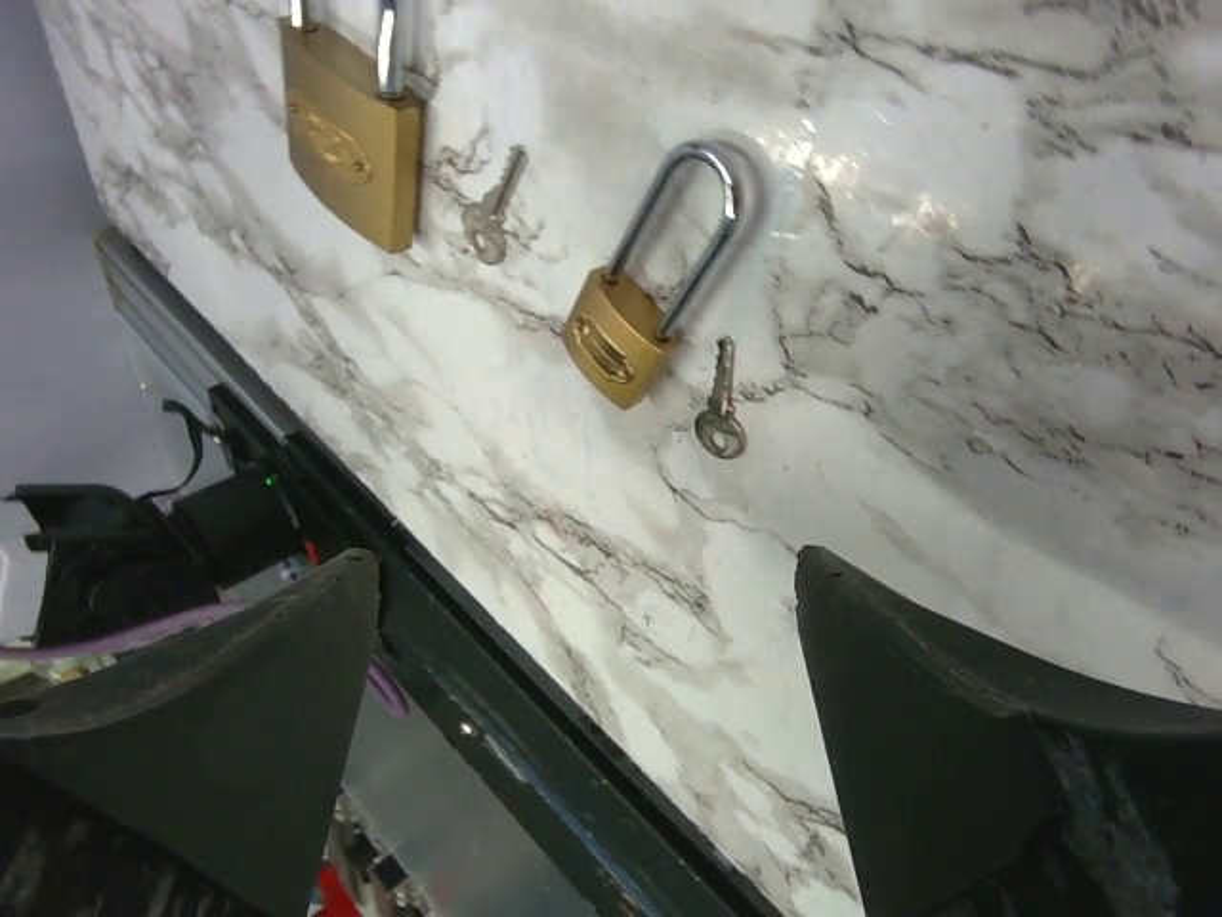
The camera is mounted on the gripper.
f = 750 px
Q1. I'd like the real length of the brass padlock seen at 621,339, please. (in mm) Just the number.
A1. 70

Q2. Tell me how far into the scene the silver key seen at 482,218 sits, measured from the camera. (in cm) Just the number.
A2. 23.1

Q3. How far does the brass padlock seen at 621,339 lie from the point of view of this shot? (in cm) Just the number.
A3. 19.2

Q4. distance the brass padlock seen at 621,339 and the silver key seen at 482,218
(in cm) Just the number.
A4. 7.2

